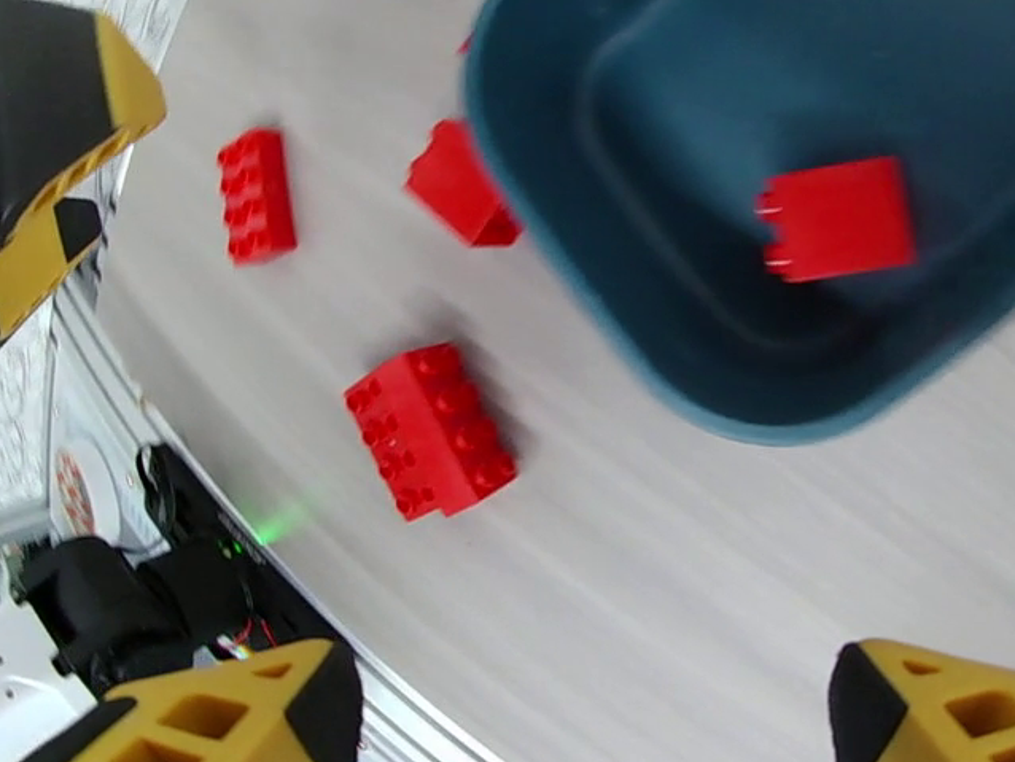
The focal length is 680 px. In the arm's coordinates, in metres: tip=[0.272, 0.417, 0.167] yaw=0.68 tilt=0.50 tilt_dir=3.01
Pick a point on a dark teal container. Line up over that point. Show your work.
Dark teal container: at (723, 388)
Spot straight below the gripper: (769, 441)
Offset right in the picture ≈ -0.008 m
Offset up in the picture ≈ 0.026 m
Picture right, in the arm's axes = (cos(yaw), sin(yaw)) = (cos(0.68), sin(0.68)) = (0.778, 0.629)
Picture up, in the arm's axes = (-sin(yaw), cos(yaw)) = (-0.629, 0.778)
Move = offset right × picture right + offset up × picture up = -0.008 × (0.778, 0.629) + 0.026 × (-0.629, 0.778) = (-0.023, 0.015) m
New position = tip + move = (0.272, 0.417) + (-0.023, 0.015) = (0.249, 0.432) m
Distance to move = √((-0.023)² + 0.015²) = 0.027 m
Lined up to begin with (within 0.02 m)? 0.027 ≥ 0.02, so no
